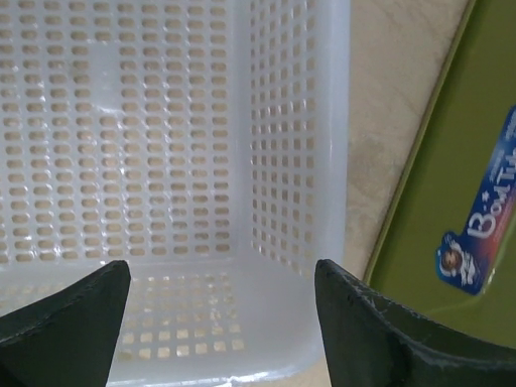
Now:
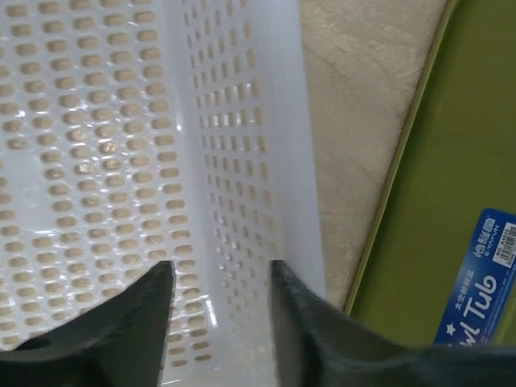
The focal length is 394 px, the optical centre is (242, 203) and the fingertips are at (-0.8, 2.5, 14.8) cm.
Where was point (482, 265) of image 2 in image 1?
[511, 143]
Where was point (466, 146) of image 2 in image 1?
[495, 71]
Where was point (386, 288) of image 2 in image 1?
[425, 191]
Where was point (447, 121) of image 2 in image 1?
[479, 60]
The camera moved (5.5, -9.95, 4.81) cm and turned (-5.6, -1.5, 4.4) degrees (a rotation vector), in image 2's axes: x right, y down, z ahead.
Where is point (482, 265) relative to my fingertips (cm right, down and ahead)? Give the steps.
In image 1: (511, 143)
Lens distortion: small
Corrected for the turn = (511, 143) rotated by (5.6, 1.5, -4.4) degrees = (526, 79)
Disparity in y = 79 - 265 = -186 px
Pixels from centre = 79 - 203 = -124 px
Depth = (focal length · move down - pixels from centre · move ahead) / disparity = (394 · (-9.95) - (-124) · 4.81) / (-186) = (-3920.3 - (-596.44)) / (-186) = -3323.86 / (-186) = 17.9 cm
Right of the camera ≈ 11.1 cm
Down from the camera ≈ 2.9 cm
Offset = (right, down, depth) - fingertips = (11.1, 2.9, 17.9) - (-0.8, 2.5, 14.8) = (11.9, 0.4, 3.1) cm
Is that point where the fingertips would close? no
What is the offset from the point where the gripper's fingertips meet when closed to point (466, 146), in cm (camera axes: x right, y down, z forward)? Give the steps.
In image 1: (495, 71)
Lens distortion: small
Corrected for the turn = (495, 71) rotated by (5.6, 1.5, -4.4) degrees = (508, 3)
Disparity in y = 3 - 146 = -143 px
Pixels from centre = 3 - 203 = -200 px
Depth = (focal length · move down - pixels from centre · move ahead) / disparity = (394 · (-9.95) - (-200) · 4.81) / (-143) = (-3920.3 - (-962)) / (-143) = -2958.3 / (-143) = 20.7 cm
Right of the camera = (x - centre x) · depth / focal length = (466 - 242) · 20.7 / 394 = 11.8 cm
Down from the camera = (y - centre y) · depth / focal length = (146 - 203) · 20.7 / 394 = -3.0 cm
Offset = (right, down, depth) - fingertips = (11.8, -3.0, 20.7) - (-0.8, 2.5, 14.8) = (12.6, -5.5, 5.9) cm
Is that point where the fingertips would close? no
